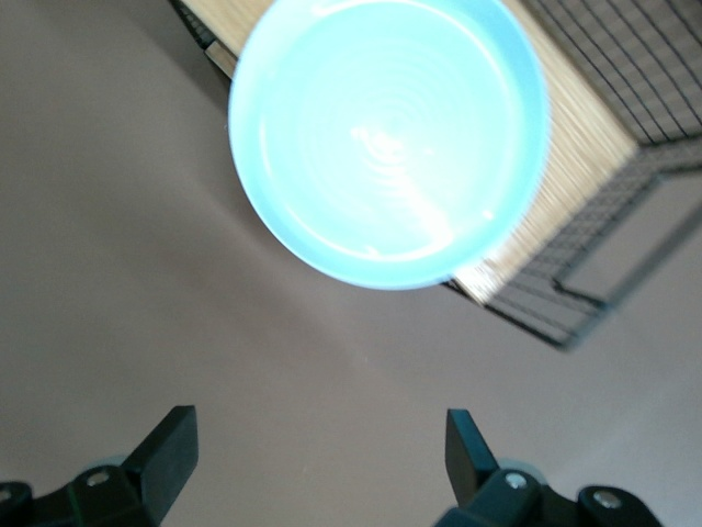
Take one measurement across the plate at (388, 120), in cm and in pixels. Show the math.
Actual size ~ 18.7 cm
Edge pixels: (230, 144), (547, 144)
Size in the image = 547 - 230 = 317 px
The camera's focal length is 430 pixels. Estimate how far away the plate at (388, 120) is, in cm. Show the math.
Depth = focal length * actual size / size in the image = 430 * 18.7 / 317 = 25.4 cm
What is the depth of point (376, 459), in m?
0.46
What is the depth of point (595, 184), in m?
0.28
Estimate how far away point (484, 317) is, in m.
0.46
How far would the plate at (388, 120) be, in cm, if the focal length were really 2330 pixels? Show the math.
Depth = focal length * actual size / size in the image = 2330 * 18.7 / 317 = 137.4 cm
